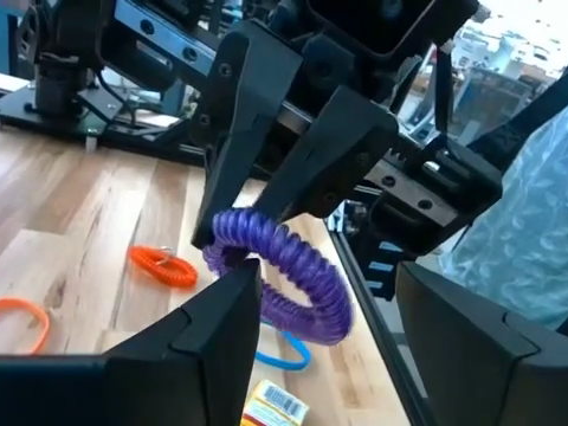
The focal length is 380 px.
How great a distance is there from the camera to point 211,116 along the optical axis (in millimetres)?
160

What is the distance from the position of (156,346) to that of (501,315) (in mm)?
62

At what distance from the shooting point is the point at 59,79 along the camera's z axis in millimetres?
477

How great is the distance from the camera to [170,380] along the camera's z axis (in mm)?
48

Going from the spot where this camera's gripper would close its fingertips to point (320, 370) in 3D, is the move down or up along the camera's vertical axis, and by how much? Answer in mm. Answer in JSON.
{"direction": "down", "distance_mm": 103}

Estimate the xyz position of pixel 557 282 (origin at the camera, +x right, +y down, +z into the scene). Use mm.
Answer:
(1291, 326, 1750)

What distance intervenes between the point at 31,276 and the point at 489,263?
7.209 feet

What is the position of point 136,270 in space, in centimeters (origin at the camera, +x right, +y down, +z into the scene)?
(-12.7, 5.0, 33.3)

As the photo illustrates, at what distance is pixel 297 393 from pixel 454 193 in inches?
7.26

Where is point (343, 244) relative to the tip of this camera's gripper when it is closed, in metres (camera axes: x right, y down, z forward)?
(0.063, 0.020, 0.372)

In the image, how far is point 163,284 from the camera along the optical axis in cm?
32.7

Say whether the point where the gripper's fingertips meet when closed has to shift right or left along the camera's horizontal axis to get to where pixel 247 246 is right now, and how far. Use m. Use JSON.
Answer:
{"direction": "left", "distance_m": 0.022}

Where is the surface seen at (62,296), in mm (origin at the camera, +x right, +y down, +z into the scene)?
(-164, 62, 285)

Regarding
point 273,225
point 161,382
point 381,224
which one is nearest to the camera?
point 161,382

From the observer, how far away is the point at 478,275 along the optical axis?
2091 millimetres

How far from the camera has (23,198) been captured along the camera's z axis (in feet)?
1.21

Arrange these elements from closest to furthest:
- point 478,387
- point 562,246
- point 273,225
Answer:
point 478,387
point 273,225
point 562,246

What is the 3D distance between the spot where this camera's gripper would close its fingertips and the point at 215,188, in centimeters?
4.3

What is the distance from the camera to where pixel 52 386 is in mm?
36

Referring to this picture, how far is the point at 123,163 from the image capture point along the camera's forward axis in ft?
1.60

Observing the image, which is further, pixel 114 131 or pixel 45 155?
pixel 114 131

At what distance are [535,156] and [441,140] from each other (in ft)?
6.94

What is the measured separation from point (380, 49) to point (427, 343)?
0.12 m

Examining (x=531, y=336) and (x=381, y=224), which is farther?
(x=381, y=224)

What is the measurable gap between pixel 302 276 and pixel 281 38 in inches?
3.89

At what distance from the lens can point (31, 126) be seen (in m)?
0.48
